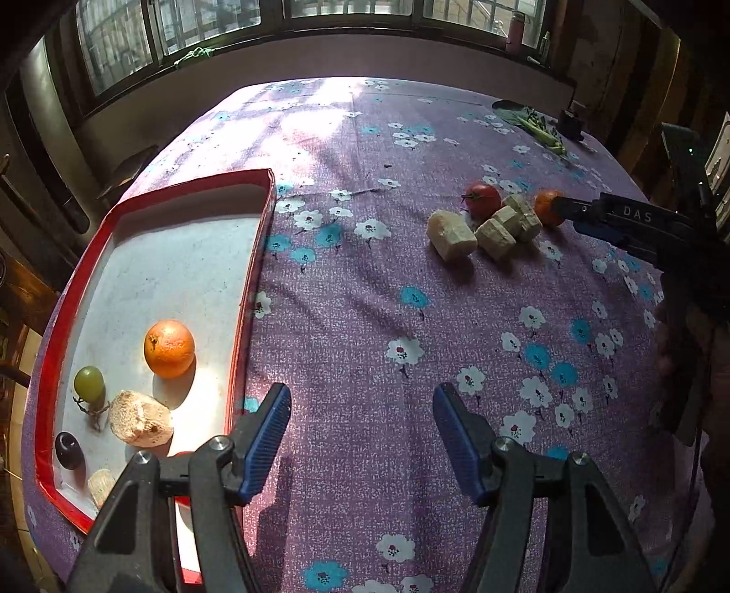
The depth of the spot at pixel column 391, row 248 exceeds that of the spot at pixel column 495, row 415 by 55 millimetres.
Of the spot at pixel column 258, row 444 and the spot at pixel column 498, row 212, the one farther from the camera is the spot at pixel column 498, row 212.
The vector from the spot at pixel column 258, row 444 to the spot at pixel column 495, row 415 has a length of 132 millimetres.
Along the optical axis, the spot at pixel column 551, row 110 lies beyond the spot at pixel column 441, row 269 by 629 millimetres.
